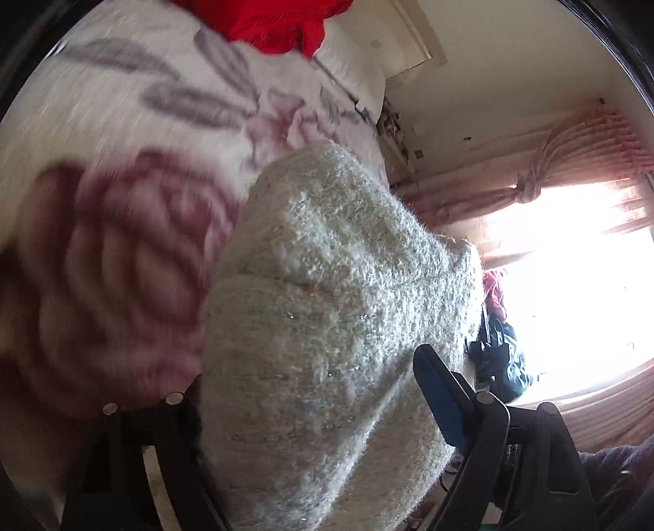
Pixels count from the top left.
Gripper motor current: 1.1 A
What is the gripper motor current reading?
1.1 A
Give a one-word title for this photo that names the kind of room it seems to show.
Bedroom
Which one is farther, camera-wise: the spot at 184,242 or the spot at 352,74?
the spot at 352,74
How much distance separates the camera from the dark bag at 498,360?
1237 millimetres
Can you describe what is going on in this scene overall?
A pale, fuzzy piece of fabric sits in front of a dark two-sided gripper, beside a bed with a flowered cover. A red cloth lies farther back on the bed. On the right, bright light comes through a window with pink curtains.
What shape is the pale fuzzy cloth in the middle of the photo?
It is a soft, folded bundle with rounded corners, roughly rectangular.
